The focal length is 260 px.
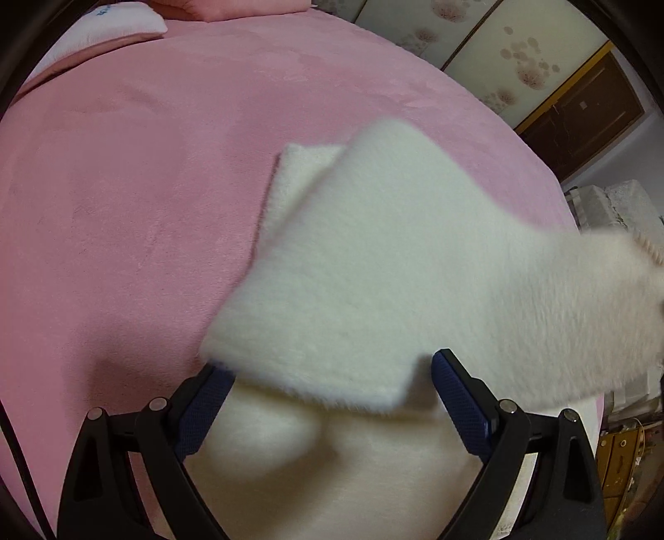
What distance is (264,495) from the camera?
0.11m

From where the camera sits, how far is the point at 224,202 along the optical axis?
0.18 meters

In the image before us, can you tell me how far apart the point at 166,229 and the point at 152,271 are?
34 mm

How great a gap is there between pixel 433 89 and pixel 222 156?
28.17 inches

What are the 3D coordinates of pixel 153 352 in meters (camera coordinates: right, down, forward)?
(-0.113, 0.046, 0.128)

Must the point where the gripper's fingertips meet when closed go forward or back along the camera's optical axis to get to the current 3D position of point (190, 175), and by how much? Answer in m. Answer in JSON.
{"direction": "forward", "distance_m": 0.050}

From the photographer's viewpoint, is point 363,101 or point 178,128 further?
point 363,101

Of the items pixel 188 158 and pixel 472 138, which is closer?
pixel 188 158

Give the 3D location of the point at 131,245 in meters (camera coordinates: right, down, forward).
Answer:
(-0.147, -0.026, 0.144)

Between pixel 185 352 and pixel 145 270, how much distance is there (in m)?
0.07

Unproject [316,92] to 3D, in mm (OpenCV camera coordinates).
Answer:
(-22, -282, 307)

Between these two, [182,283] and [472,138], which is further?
[472,138]

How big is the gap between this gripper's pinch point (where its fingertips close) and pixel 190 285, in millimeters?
102

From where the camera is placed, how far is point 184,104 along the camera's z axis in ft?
0.69

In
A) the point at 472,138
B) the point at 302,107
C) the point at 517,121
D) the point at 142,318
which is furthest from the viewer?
the point at 517,121

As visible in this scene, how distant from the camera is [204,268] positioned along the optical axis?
0.16m

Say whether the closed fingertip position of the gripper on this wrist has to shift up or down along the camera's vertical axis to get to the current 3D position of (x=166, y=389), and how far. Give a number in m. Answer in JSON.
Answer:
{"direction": "down", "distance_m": 0.032}

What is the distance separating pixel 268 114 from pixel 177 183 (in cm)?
14.5

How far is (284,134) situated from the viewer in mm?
238

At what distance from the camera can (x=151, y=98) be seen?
0.642ft

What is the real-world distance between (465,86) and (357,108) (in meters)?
1.78

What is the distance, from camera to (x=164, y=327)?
0.14 metres

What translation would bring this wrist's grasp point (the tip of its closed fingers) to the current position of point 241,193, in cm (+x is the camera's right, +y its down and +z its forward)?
(-7.4, -10.6, 6.1)

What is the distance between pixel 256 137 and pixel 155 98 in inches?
6.55

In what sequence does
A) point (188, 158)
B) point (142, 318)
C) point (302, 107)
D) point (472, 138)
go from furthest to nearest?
point (472, 138) > point (302, 107) > point (188, 158) > point (142, 318)

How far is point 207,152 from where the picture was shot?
196 mm

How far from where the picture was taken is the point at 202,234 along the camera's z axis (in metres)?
0.17
